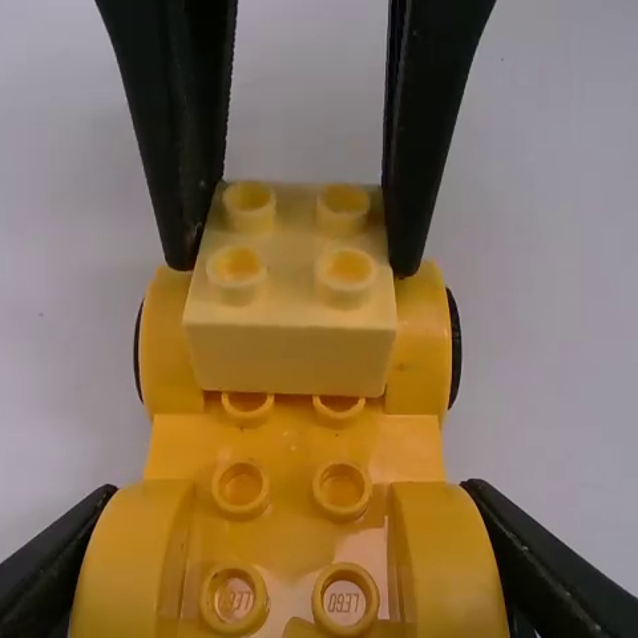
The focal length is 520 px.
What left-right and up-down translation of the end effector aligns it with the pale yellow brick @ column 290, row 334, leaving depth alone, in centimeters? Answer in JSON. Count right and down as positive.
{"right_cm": -0.1, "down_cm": -3.7}
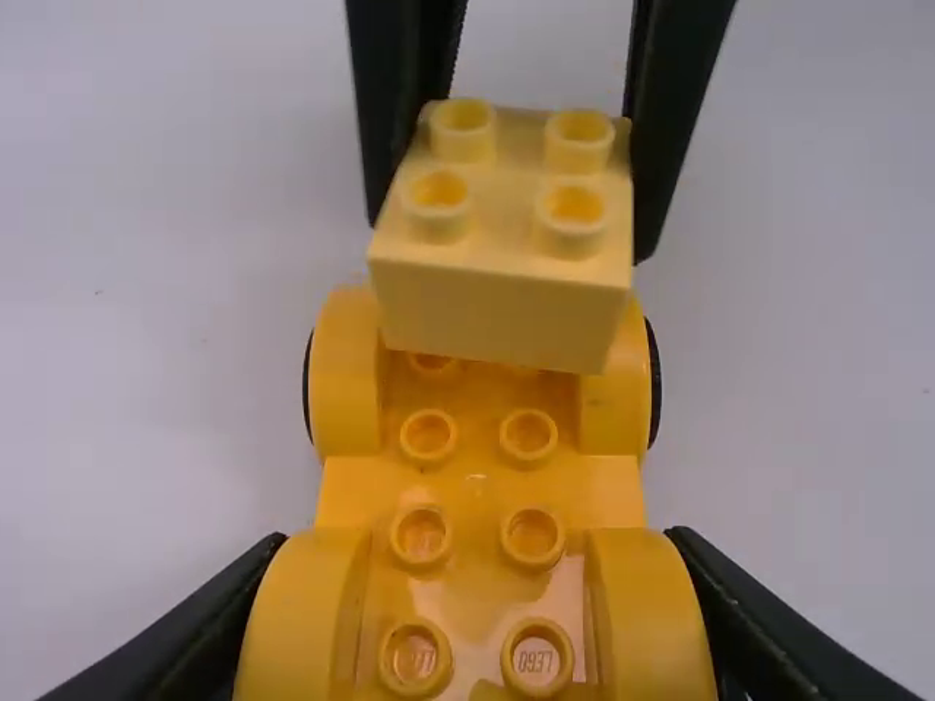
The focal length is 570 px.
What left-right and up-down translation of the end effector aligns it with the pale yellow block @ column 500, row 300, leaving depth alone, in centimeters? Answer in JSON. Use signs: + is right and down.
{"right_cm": 0.2, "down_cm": -4.7}
